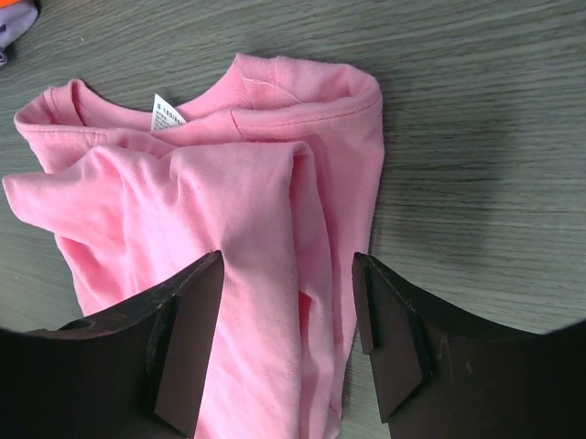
Let me know the depth of the surface at (373, 328). Report lengths in centimeters.
11.9 cm
Let me know the depth of the surface at (268, 89). Report lengths in centimeters.
15.8 cm
Let me know the depth of the surface at (177, 175). Report lengths in centimeters.
16.3 cm
Let me know the depth of the surface at (408, 263). Report lengths in centimeters.
16.1 cm
Let me know the depth of the surface at (172, 136). Report lengths in centimeters.
20.0 cm
